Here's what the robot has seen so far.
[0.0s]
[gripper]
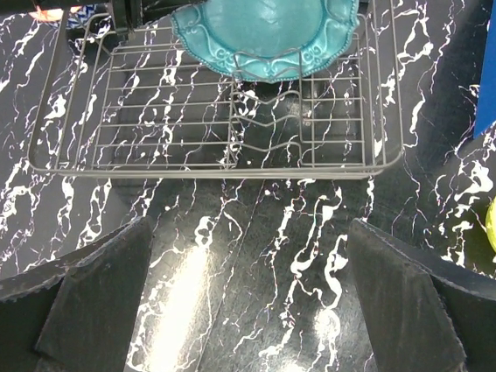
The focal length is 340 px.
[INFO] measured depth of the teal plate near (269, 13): 0.373 m
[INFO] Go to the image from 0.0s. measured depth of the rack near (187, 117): 0.497 m
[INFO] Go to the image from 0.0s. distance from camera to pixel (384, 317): 0.108 m
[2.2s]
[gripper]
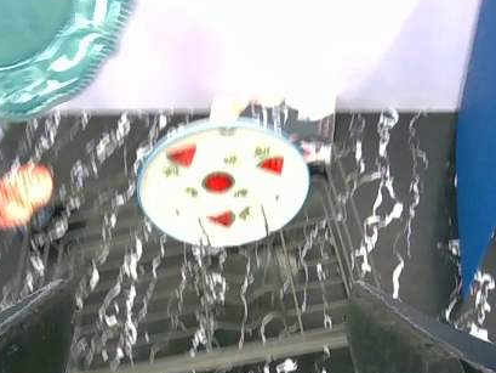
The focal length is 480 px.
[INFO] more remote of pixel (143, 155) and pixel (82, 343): pixel (143, 155)
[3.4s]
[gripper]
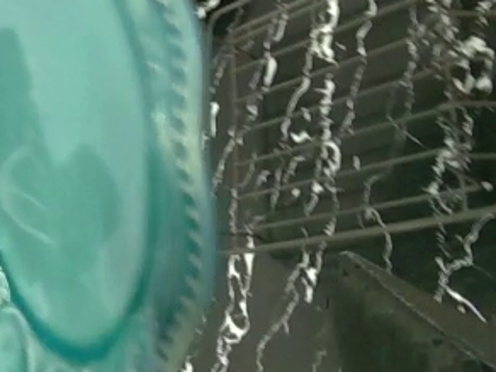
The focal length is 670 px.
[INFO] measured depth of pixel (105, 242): 0.180 m
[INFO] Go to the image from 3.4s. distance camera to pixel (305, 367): 0.533 m
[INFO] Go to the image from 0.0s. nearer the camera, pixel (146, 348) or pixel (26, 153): pixel (146, 348)
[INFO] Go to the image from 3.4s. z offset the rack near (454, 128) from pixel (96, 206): 0.316 m
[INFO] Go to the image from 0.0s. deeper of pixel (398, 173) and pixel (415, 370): pixel (398, 173)
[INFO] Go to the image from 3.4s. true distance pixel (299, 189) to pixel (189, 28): 0.457 m
